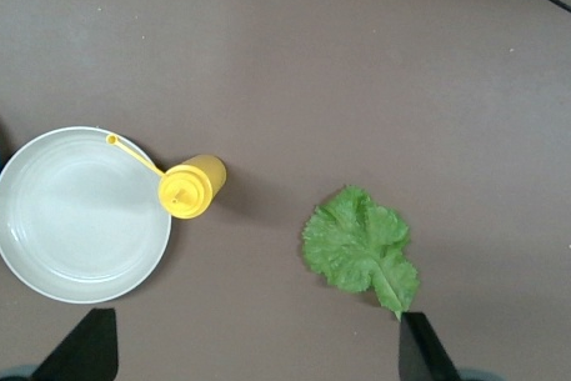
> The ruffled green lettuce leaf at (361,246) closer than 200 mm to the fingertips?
no
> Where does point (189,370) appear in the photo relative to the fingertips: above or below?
below
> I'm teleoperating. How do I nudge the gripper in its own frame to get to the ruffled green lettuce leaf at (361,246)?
93 mm to the right, 103 mm down and 390 mm forward
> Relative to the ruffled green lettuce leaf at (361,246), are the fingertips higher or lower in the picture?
lower
